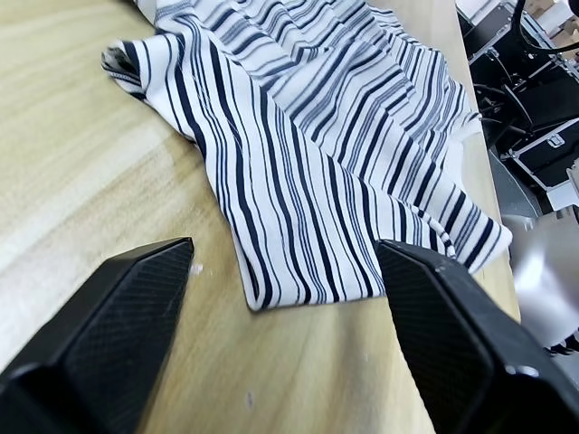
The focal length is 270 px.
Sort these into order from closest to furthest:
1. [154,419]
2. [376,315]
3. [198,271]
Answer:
[154,419] < [198,271] < [376,315]

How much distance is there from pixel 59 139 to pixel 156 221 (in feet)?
0.136

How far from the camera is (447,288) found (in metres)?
0.060

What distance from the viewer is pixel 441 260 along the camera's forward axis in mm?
70

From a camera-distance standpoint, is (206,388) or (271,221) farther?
(271,221)

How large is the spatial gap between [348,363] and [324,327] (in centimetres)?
1.7

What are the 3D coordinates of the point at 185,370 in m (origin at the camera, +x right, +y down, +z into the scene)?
(-0.031, 0.041, 0.081)

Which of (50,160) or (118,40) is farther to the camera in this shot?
(118,40)

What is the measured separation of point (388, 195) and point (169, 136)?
121mm

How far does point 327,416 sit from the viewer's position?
0.316 ft

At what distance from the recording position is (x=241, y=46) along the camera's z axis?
160mm

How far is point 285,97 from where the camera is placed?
0.523 feet

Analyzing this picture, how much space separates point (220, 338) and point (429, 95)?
29.5 centimetres

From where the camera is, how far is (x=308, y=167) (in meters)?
0.142

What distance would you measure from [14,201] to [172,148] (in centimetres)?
5.3

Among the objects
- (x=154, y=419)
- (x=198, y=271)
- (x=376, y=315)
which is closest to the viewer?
(x=154, y=419)

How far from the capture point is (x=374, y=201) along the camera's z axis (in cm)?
15.7

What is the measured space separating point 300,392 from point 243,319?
0.032 metres

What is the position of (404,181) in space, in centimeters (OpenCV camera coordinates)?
(7.3, -3.3, 17.7)

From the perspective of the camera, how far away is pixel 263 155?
5.13 inches

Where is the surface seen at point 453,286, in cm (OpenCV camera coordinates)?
(3.6, 1.2, 6.1)

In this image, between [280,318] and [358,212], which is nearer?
[280,318]

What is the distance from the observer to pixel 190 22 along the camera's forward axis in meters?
0.140
